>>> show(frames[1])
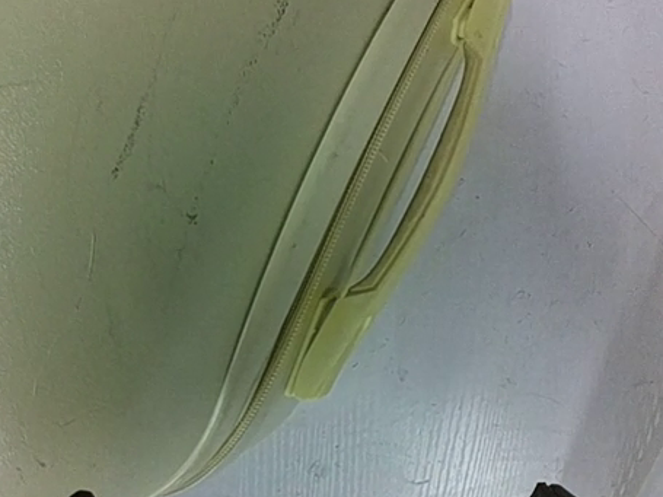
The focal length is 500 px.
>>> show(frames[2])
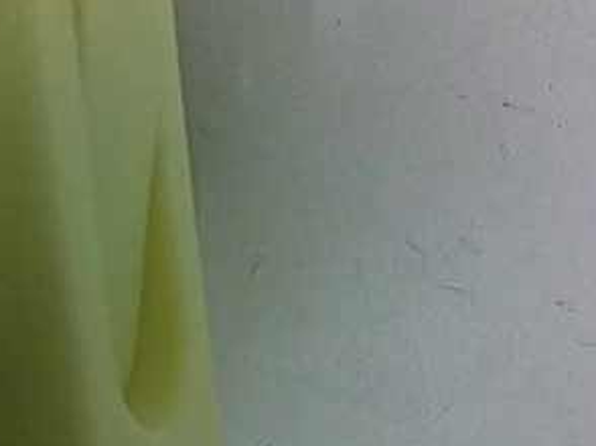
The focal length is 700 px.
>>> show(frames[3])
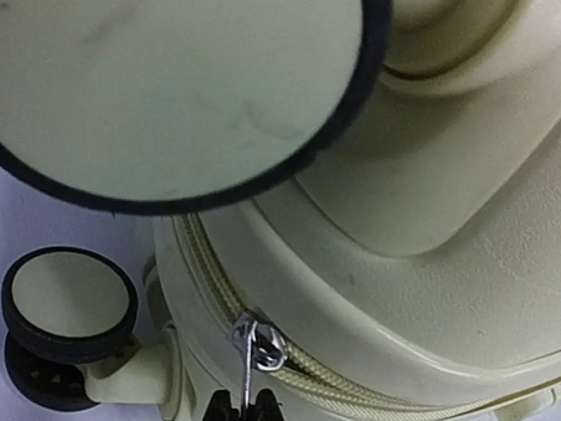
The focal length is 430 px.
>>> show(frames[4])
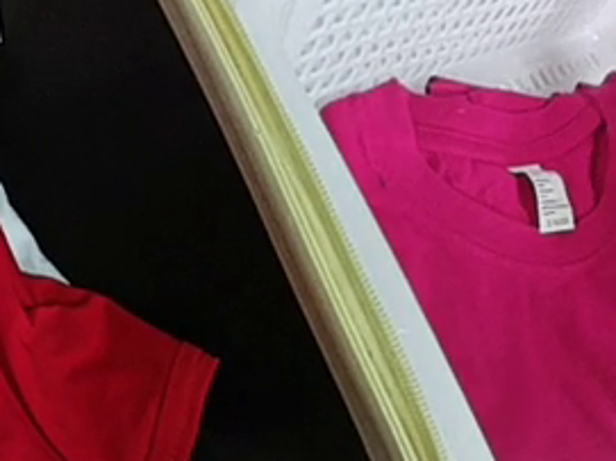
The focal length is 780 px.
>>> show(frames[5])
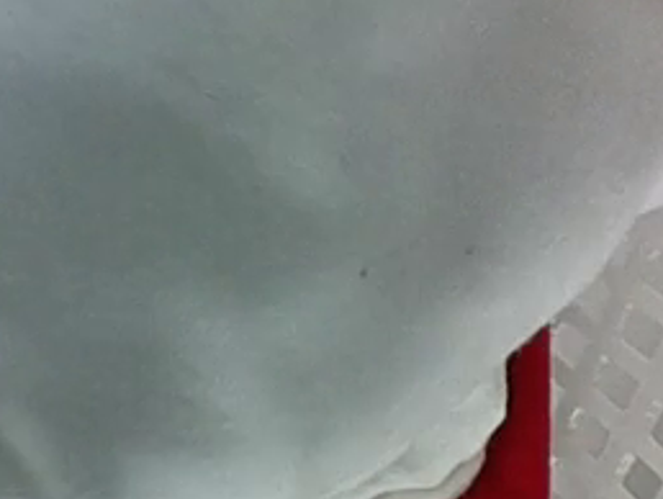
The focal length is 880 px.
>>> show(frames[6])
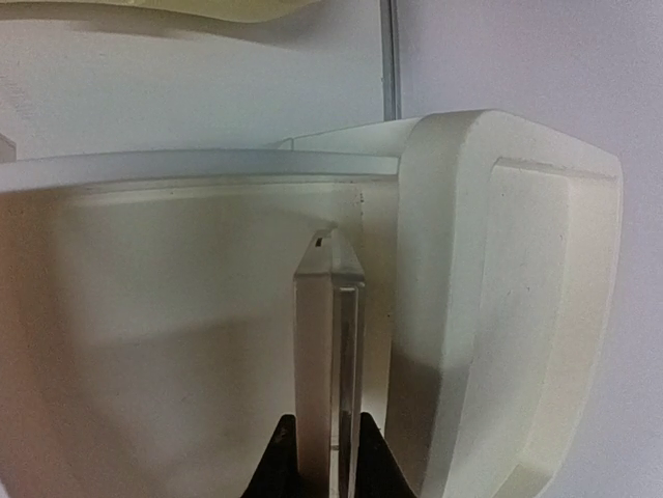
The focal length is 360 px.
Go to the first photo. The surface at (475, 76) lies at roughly 19.6 cm from the camera.
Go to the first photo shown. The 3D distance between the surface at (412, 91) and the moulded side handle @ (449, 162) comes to 4.0 cm.
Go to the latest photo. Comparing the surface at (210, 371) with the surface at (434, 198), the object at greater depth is the surface at (210, 371).
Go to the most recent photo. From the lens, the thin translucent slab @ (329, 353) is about 6.1 cm away.
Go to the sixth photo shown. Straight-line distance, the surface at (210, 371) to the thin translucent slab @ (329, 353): 10.4 cm.
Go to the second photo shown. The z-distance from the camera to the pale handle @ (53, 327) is 6.8 cm.
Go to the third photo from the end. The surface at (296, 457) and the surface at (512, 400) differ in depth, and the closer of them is the surface at (296, 457).
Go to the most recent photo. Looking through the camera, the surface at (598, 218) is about 18.2 cm away.
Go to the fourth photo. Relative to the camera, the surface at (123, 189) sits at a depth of 24.9 cm.
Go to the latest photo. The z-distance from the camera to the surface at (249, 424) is 16.0 cm.
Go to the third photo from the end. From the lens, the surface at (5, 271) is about 23.8 cm away.
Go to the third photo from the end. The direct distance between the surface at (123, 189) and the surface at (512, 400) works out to 19.0 cm.
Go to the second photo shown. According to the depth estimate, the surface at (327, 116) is 11.9 cm from the camera.
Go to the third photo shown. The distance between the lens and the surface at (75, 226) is 22.4 cm.
